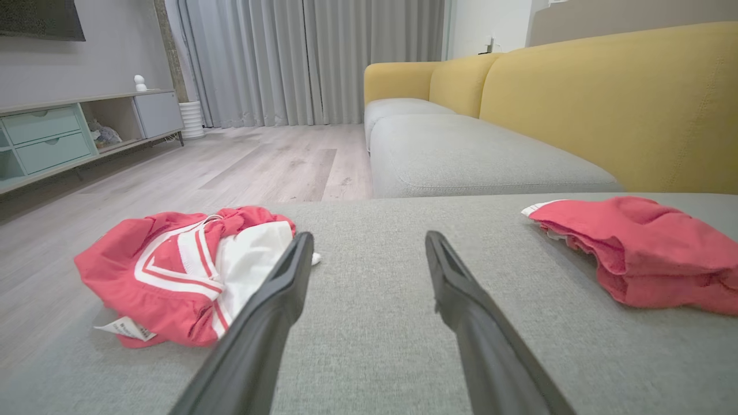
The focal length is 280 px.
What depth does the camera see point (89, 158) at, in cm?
It's 165.9 centimeters away.
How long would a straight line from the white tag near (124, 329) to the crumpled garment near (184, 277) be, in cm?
Approximately 5.6 centimeters.
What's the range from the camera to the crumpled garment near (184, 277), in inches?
About 9.0 inches.
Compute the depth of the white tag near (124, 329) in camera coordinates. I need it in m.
Depth: 0.209 meters.
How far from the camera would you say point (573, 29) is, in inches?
Looks like 49.9 inches.
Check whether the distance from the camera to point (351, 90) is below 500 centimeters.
yes
